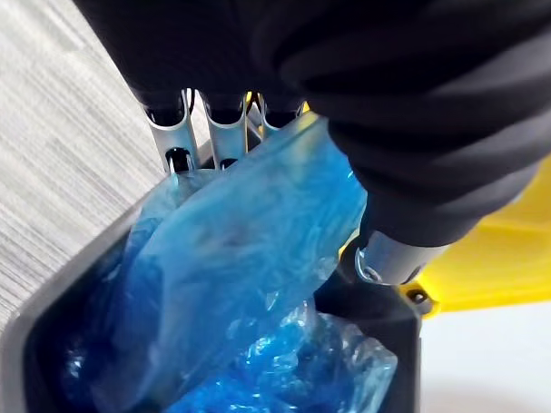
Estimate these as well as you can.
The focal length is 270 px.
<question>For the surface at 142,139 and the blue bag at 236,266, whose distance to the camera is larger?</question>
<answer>surface at 142,139</answer>
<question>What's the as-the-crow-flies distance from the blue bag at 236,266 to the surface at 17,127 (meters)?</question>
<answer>0.593</answer>
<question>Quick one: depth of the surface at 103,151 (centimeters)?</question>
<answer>56.4</answer>
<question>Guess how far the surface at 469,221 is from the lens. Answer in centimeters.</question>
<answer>6.9</answer>
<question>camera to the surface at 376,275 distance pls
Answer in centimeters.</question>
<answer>11.2</answer>
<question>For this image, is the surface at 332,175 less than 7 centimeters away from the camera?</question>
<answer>no</answer>
